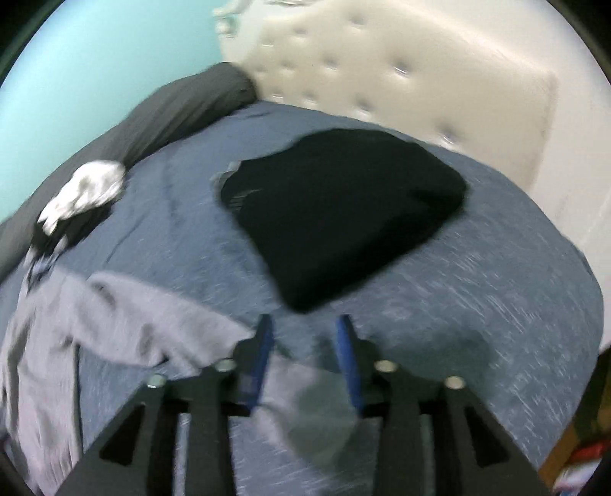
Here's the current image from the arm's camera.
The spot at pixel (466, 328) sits 15cm from the camera.
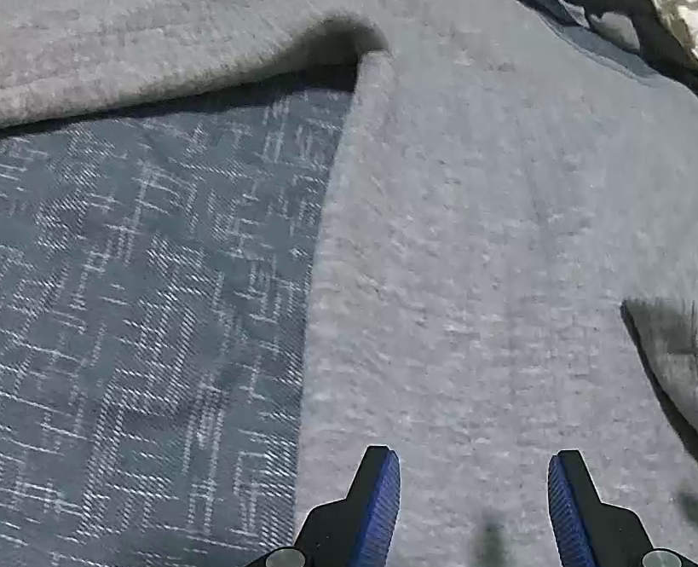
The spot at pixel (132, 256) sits 18cm from the camera.
